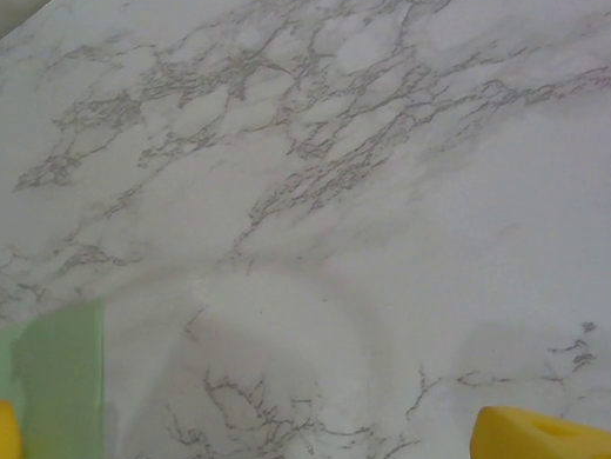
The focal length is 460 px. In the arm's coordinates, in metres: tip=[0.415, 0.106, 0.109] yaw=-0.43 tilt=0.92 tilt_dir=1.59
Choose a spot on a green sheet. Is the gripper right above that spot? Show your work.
Green sheet: pixel (40, 364)
Spot straight below the gripper: (373, 429)
Error right in the picture ≈ -0.188 m
Error up in the picture ≈ 0.034 m
Picture right, in the arm's axes = (cos(yaw), sin(yaw)) = (cos(-0.43), sin(-0.43)) = (0.909, -0.417)
Picture up, in the arm's axes = (-sin(yaw), cos(yaw)) = (0.417, 0.909)
Move = error right × picture right + error up × picture up = -0.188 × (0.909, -0.417) + 0.034 × (0.417, 0.909) = (-0.157, 0.109) m
New position = tip + move = (0.415, 0.106) + (-0.157, 0.109) = (0.258, 0.215) m
Length of the move = √((-0.157)² + 0.109²) = 0.191 m
Lined up (within 0.02 m)? 0.191 ≥ 0.02, so no
